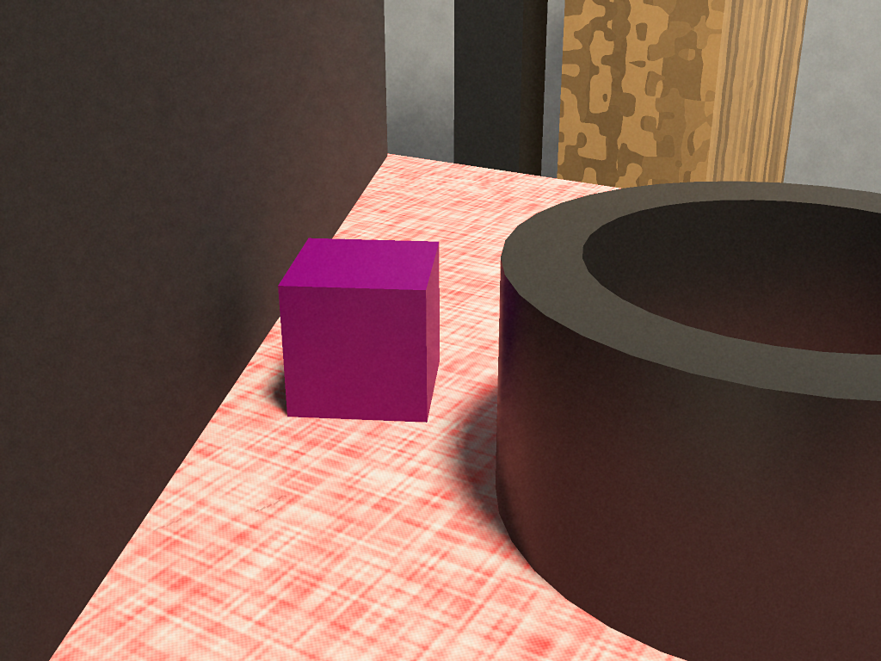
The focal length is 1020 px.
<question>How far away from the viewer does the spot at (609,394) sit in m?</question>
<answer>0.148 metres.</answer>
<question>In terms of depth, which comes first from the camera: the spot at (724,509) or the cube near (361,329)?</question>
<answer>The spot at (724,509).</answer>
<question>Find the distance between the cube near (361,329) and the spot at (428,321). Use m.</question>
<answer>0.015 metres.</answer>
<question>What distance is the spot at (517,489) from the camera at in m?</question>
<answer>0.177 metres.</answer>
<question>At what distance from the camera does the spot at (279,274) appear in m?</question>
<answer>0.276 metres.</answer>
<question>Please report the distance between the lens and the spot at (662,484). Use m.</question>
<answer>0.147 metres.</answer>
